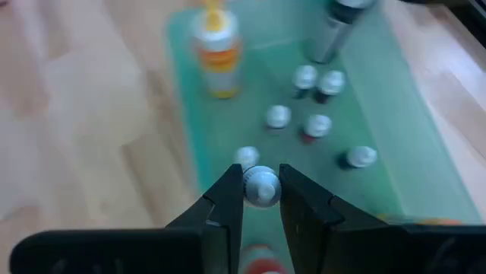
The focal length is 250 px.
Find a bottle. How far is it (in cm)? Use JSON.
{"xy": [216, 36], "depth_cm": 16.9}
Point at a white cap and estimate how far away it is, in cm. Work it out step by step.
Position in the image: (320, 122)
Endpoints: (304, 126), (331, 126)
Size in pixels = 331 - 304 = 27 px
True size ≈ 2.3 cm
Distance = focal length * true size / size in pixels = 250 * 2.3 / 27 = 21.3 cm
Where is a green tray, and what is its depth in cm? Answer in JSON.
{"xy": [411, 186], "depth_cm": 23.9}
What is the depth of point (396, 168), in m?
0.243
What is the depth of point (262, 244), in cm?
22.6
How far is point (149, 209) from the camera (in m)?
0.233
